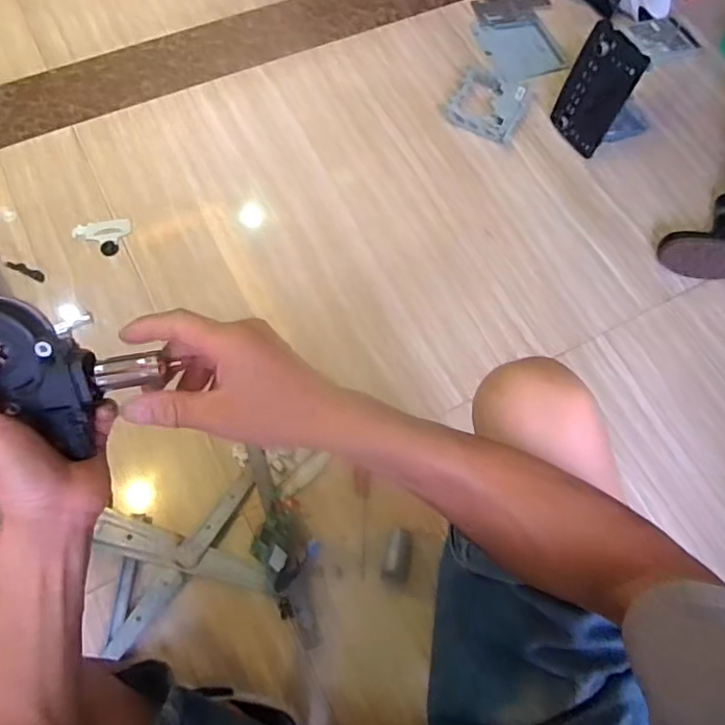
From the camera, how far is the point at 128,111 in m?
1.073

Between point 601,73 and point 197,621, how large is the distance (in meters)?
1.038

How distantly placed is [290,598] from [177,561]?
0.156 meters

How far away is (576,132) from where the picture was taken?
1065 millimetres

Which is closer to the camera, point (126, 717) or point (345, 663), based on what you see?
point (126, 717)

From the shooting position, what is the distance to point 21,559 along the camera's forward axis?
348 millimetres

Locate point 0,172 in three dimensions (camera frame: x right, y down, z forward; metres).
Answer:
(-0.615, -0.323, 1.005)

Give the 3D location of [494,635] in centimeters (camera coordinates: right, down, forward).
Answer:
(10.4, 21.7, 46.9)

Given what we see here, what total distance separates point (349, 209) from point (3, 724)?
858 millimetres

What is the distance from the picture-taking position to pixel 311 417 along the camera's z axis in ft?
1.208

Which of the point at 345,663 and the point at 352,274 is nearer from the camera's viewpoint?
the point at 345,663

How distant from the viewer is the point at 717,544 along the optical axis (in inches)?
33.19

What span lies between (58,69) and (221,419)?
1048mm

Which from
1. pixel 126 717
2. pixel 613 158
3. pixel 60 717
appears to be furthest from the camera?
pixel 613 158

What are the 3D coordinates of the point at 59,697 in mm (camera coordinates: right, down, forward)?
(-176, 195, 344)

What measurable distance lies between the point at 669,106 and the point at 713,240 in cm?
33.3

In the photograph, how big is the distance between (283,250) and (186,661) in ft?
2.037

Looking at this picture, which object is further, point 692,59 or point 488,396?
point 692,59

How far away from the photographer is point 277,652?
2.530 ft

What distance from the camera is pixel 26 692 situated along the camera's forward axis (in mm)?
332

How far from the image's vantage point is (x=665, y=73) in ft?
3.754

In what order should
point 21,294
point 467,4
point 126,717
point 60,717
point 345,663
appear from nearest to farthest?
point 60,717 < point 126,717 < point 345,663 < point 21,294 < point 467,4

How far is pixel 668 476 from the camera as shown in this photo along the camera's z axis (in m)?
0.873
